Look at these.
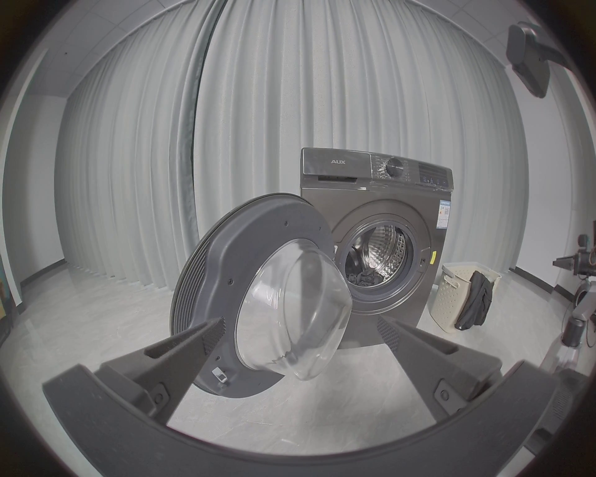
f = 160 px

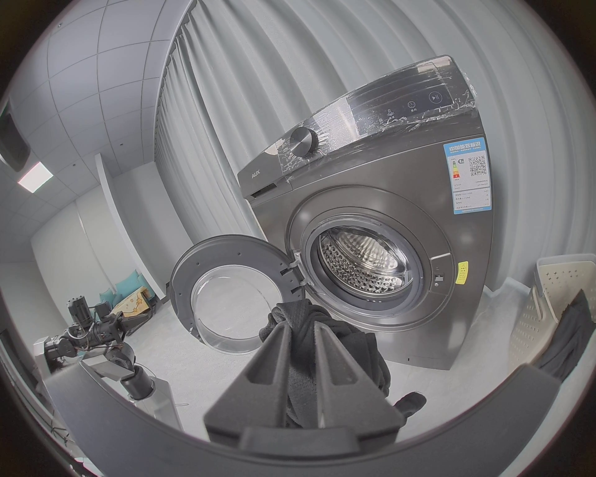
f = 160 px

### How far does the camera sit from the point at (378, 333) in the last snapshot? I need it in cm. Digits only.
45.1

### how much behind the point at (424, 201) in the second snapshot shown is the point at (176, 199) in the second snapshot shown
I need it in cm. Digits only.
258.0

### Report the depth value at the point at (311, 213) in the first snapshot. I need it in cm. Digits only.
33.3

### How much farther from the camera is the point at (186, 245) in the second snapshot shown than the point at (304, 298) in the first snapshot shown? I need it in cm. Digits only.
312.3

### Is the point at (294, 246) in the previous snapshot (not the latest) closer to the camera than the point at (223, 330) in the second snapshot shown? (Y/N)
Y

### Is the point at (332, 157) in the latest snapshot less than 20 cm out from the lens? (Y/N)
N

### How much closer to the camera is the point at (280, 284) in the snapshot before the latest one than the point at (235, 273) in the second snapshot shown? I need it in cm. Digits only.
22.3

